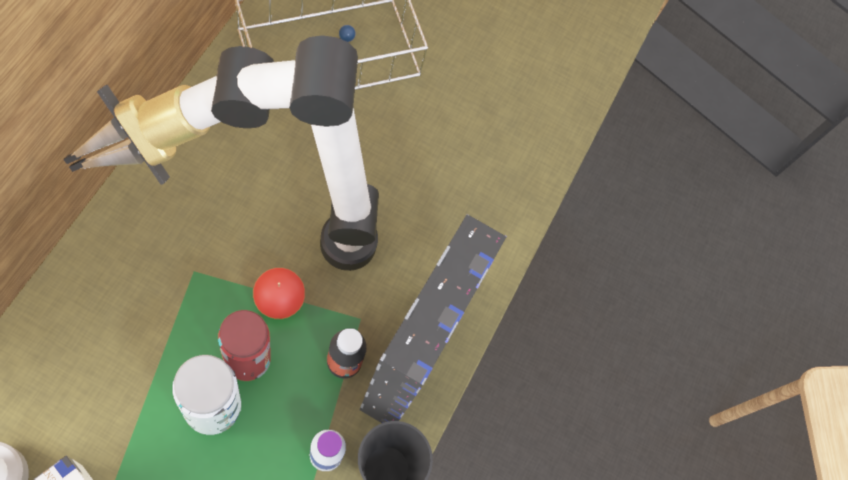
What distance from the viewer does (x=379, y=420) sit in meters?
1.202

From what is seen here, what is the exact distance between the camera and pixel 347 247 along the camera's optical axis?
124.0 cm

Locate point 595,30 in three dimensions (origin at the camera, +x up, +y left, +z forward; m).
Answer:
(0.345, -0.283, 1.495)

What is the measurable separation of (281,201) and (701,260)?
1.483 metres

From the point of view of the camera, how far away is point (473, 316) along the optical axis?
4.210 feet

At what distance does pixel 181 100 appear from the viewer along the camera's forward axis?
3.261 ft

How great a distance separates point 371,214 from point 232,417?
31.0 cm

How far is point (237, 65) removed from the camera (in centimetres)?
95.9

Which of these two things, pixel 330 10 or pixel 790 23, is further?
pixel 790 23

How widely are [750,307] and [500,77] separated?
4.269ft

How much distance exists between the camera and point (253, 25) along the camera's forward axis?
1398 millimetres

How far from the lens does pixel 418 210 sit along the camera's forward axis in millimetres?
1331

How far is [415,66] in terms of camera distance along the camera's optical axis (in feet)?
4.645

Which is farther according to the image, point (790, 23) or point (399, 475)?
point (790, 23)

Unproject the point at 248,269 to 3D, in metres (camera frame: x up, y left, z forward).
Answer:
(-0.041, 0.244, 1.261)

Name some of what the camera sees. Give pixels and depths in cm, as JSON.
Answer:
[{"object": "bottle", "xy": [346, 353], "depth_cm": 113.4}]

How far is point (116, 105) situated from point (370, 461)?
0.546 metres

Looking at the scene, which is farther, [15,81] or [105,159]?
[15,81]
